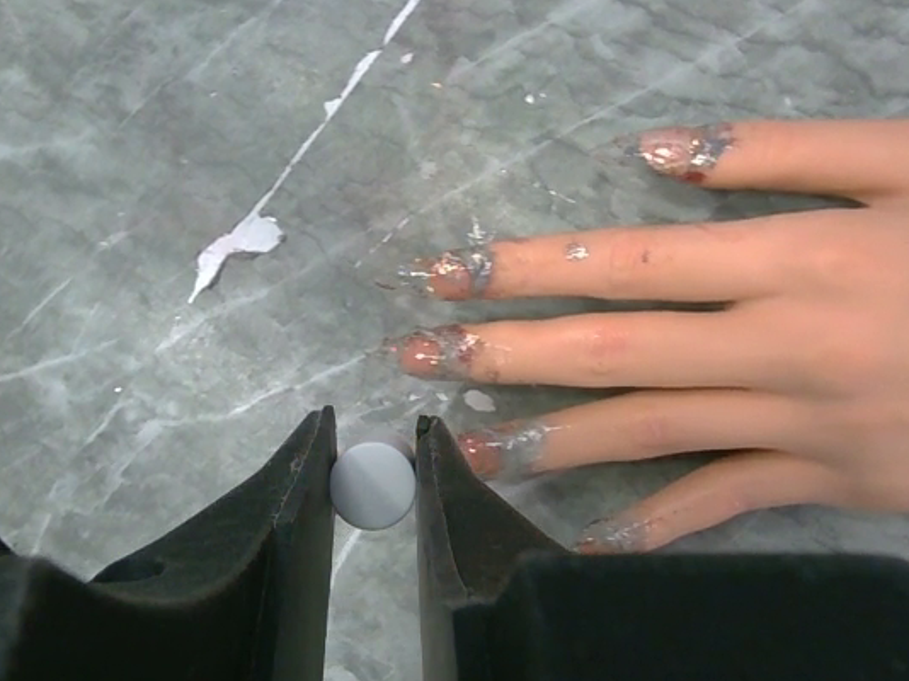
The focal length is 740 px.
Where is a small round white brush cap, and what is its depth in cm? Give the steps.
Location: (375, 484)
Edge pixels: (372, 441), (372, 530)
Apparent size = 530 - 441 = 89 px
True size ≈ 1.5 cm
Depth = focal length · true size / apparent size = 740 · 1.5 / 89 = 12.5 cm
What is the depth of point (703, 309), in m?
0.173
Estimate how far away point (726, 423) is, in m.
0.167
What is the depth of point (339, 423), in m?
0.209
